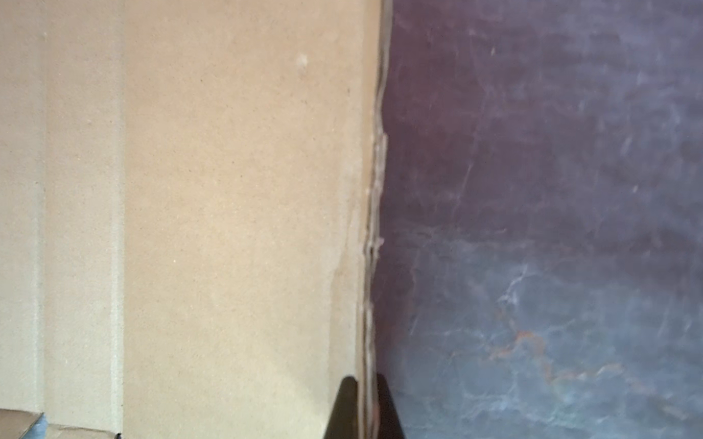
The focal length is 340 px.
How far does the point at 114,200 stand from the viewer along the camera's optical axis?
0.561ft

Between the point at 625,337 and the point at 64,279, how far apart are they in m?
0.30

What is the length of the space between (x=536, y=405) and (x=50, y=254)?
10.70 inches

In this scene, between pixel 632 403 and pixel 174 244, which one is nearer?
pixel 174 244

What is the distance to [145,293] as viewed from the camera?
17.5 cm

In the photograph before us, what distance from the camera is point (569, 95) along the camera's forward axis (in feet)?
0.66

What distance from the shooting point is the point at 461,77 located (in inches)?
8.06

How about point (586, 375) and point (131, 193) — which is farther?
point (586, 375)

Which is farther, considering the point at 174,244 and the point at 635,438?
the point at 635,438

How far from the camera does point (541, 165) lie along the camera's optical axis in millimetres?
199

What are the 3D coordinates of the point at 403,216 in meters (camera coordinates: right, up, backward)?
(0.031, 0.002, -0.202)

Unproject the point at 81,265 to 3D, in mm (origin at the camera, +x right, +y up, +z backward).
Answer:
(-139, -22, -181)

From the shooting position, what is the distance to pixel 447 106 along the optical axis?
0.670 feet

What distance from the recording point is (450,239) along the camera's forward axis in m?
0.20

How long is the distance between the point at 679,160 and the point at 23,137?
364 mm

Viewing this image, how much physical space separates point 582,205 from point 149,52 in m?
0.24

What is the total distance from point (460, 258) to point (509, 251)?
0.03m

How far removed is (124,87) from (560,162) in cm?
23.7

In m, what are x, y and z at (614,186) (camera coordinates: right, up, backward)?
(0.152, 0.018, -0.195)

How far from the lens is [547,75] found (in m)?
0.20

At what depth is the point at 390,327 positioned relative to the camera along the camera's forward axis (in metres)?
0.20
